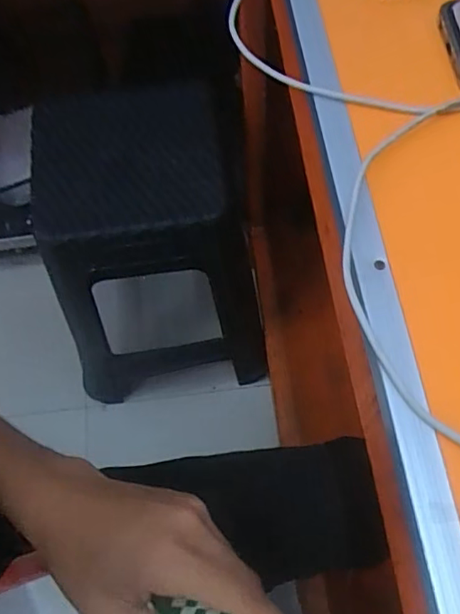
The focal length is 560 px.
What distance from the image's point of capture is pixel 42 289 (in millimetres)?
1204

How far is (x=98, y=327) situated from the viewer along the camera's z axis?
98.2 centimetres

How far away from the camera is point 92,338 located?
0.99 metres

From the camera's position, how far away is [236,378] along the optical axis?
1.15 metres

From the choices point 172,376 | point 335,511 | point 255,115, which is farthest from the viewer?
point 172,376

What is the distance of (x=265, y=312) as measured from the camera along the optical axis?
1068 millimetres

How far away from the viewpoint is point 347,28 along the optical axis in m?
0.44

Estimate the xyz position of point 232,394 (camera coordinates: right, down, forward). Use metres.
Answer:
(0.006, 0.185, 1.157)

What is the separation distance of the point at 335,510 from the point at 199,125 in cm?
66.2

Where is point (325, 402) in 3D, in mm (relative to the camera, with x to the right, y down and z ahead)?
(167, 168, 962)

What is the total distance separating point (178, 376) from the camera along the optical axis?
116.6cm

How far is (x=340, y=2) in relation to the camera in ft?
1.39

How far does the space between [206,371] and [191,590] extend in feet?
2.96

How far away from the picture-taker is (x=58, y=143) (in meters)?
0.81

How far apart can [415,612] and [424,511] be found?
2.56 inches

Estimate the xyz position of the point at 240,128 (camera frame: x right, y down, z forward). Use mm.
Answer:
(18, -284, 930)

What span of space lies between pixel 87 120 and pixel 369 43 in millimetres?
508

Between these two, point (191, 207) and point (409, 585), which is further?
point (191, 207)

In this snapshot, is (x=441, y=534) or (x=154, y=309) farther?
(x=154, y=309)

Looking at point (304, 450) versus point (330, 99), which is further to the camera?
point (304, 450)

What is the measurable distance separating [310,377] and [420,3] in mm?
679

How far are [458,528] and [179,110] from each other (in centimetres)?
84.4

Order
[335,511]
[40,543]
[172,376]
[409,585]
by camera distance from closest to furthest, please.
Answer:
[409,585] < [40,543] < [335,511] < [172,376]
